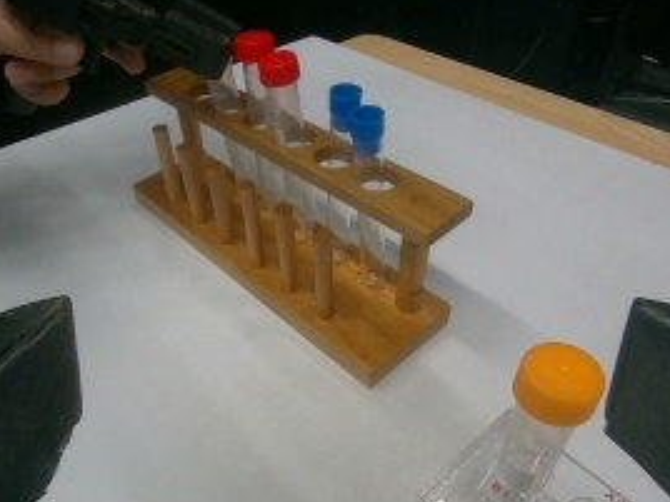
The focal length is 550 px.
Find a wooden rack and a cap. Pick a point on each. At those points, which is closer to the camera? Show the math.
Wooden rack: pixel (366, 323), depth ≈ 29.8 cm
Cap: pixel (558, 388), depth ≈ 13.8 cm
Compare the depths: 13.8 < 29.8
Closer to the camera: cap
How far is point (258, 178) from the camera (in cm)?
35.1
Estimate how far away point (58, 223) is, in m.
0.404
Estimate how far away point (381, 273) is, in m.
0.317
